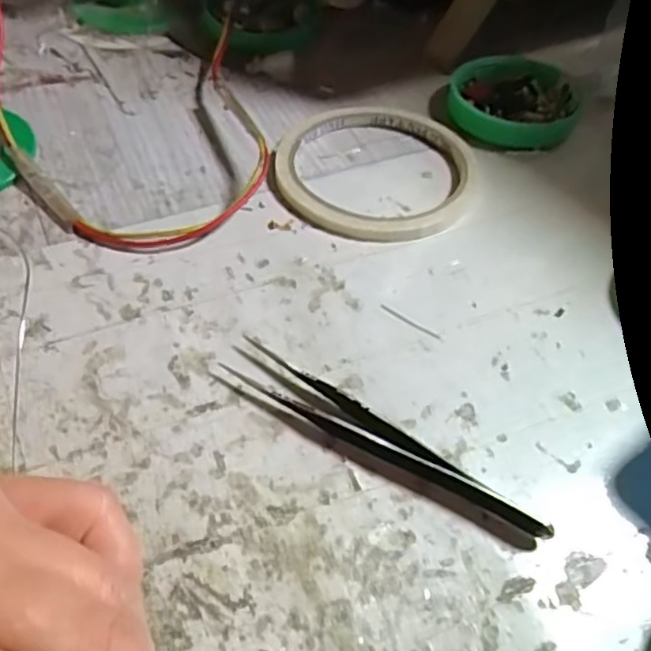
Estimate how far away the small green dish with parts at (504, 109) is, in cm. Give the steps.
Opposite edges: (444, 103), (580, 103)
Physical size across the line of sight ~ 6.9 cm
Size in the image = 580 - 444 = 136 px
Focal length ~ 600 px
Distance = focal length * physical size / size in the image = 600 * 6.9 / 136 = 30.4 cm
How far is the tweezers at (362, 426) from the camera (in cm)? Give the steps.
Opposite edges: (218, 363), (554, 532)
Physical size across the line of sight ~ 12.4 cm
Size in the image = sqrt((554 - 218)**2 + (532 - 363)**2) = 376 px
Distance = focal length * physical size / size in the image = 600 * 12.4 / 376 = 19.8 cm
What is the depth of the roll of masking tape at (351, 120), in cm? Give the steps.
Opposite edges: (272, 169), (475, 185)
Physical size across the line of sight ~ 9.4 cm
Size in the image = sqrt((475 - 272)**2 + (185 - 169)**2) = 204 px
Distance = focal length * physical size / size in the image = 600 * 9.4 / 204 = 27.6 cm
